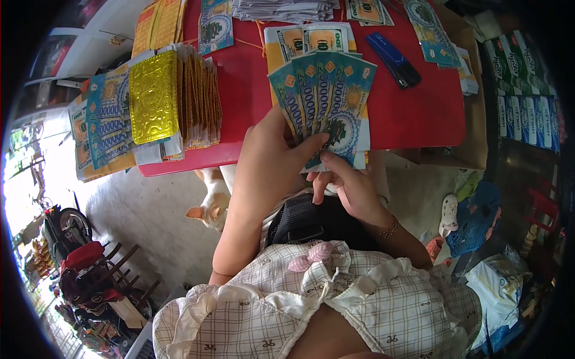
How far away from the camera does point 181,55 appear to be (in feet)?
0.433

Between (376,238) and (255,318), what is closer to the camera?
(255,318)

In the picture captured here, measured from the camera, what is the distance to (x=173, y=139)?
0.507ft

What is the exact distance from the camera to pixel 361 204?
0.782 feet

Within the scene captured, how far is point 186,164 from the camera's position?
266 millimetres

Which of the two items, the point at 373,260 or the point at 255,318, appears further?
the point at 373,260

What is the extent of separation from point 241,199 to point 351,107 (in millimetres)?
166

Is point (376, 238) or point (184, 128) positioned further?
point (376, 238)

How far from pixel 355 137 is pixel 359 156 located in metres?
0.026

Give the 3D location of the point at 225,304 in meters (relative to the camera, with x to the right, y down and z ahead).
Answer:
(-0.076, 0.142, 0.176)

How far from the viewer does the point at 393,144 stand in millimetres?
219

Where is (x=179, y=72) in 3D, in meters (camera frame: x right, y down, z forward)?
(-0.112, -0.113, 0.136)

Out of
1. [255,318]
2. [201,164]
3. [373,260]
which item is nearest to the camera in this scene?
[255,318]

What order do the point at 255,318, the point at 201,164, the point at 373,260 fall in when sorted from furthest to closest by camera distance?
the point at 201,164, the point at 373,260, the point at 255,318

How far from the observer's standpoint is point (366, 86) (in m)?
0.189

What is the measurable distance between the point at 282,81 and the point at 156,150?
5.62 inches

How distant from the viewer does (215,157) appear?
0.262 m

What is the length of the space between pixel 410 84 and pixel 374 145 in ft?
0.340

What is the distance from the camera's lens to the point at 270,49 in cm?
19.5

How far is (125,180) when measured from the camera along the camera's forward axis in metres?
0.896

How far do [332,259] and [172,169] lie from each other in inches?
11.34

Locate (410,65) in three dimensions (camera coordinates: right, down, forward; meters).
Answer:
(0.157, -0.156, 0.164)

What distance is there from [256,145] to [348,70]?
0.429 feet
